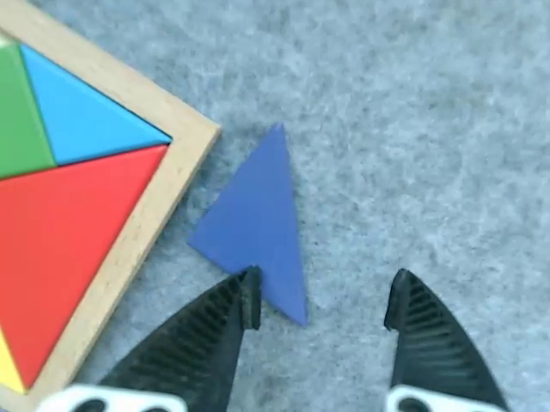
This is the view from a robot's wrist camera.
Work out how far the dark blue triangle at (253, 227) is from the camera's viewpoint.
A. 12.2 centimeters B. 20.9 centimeters C. 35.8 centimeters
-> A. 12.2 centimeters
If I'm looking through this camera, how far away is point (420, 166)?
A. 22.6 centimeters B. 6.6 centimeters C. 12.2 centimeters
-> C. 12.2 centimeters
Compute the depth of point (146, 70) in camera coordinates.
A. 2.9 centimeters B. 5.8 centimeters C. 11.8 centimeters D. 23.8 centimeters
-> C. 11.8 centimeters
What is the distance between the camera and point (101, 171)?
A. 7.8 centimeters B. 11.4 centimeters
-> B. 11.4 centimeters
Depth to point (72, 279), please.
A. 12.1 centimeters B. 23.1 centimeters
-> A. 12.1 centimeters
i need the depth for point (272, 69)
A. 6.5 centimeters B. 11.7 centimeters
-> B. 11.7 centimeters
How far does the camera sit from point (420, 173)?
A. 3.9 centimeters B. 5.7 centimeters C. 12.3 centimeters D. 8.3 centimeters
-> C. 12.3 centimeters
